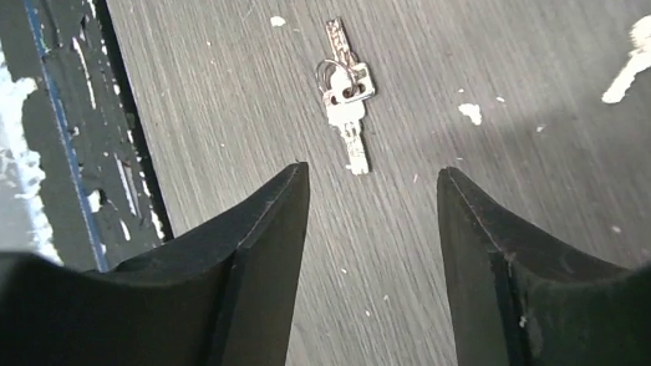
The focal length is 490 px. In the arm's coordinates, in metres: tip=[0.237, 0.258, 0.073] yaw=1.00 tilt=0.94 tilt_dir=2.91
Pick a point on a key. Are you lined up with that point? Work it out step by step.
Key: at (345, 115)
Going straight down, the gripper lands at: (435, 159)
Gap right in the image ≈ -0.044 m
Gap up in the image ≈ 0.018 m
Image right, in the arm's axes = (cos(yaw), sin(yaw)) = (cos(1.00), sin(1.00)) = (0.540, 0.841)
Image up, in the arm's axes = (-sin(yaw), cos(yaw)) = (-0.841, 0.540)
Move = gap right × image right + gap up × image up = -0.044 × (0.540, 0.841) + 0.018 × (-0.841, 0.540) = (-0.039, -0.027) m
New position = tip + move = (0.237, 0.258) + (-0.039, -0.027) = (0.198, 0.231) m
Length of the move = √((-0.039)² + (-0.027)²) = 0.047 m
Lined up (within 0.02 m)? 0.047 ≥ 0.02, so no
